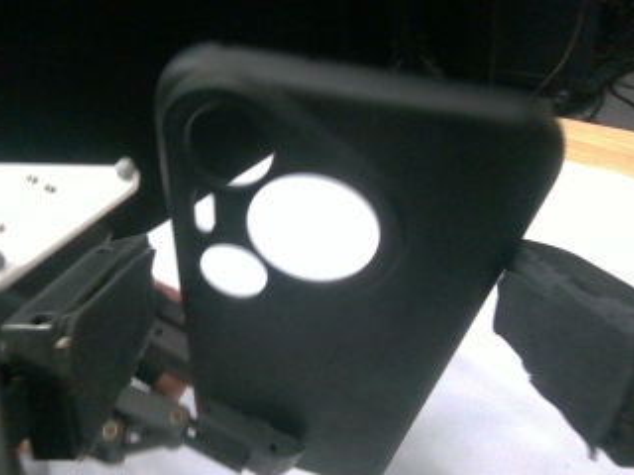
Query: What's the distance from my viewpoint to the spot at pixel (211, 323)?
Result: About 121 mm
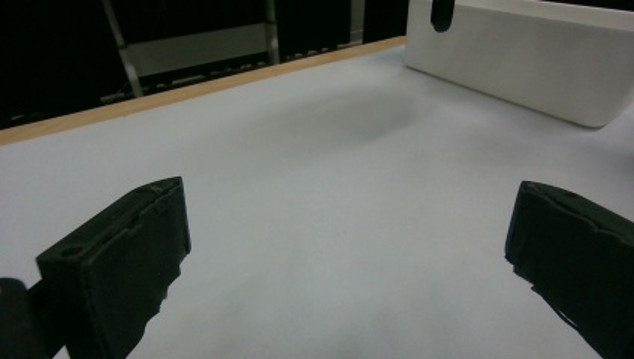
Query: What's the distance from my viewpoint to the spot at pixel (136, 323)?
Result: About 68 mm
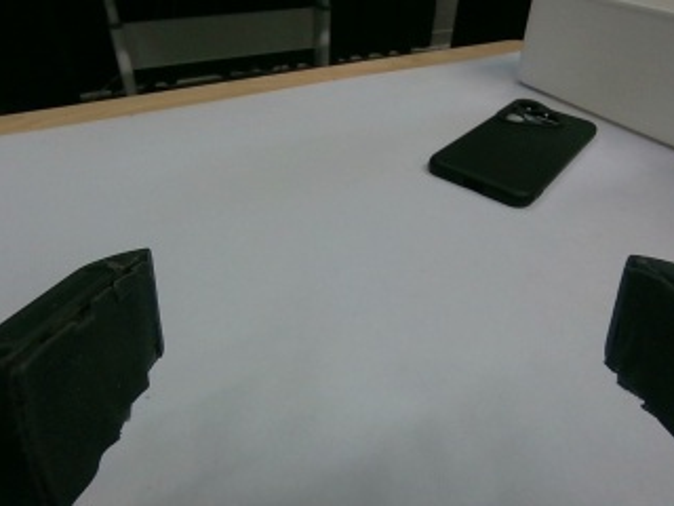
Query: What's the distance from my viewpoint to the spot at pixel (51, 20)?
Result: About 1327 mm
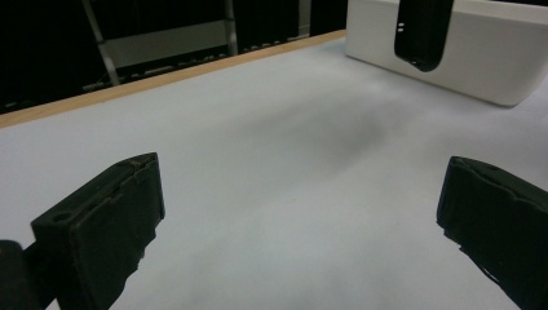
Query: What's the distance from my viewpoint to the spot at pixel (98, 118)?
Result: About 330 mm
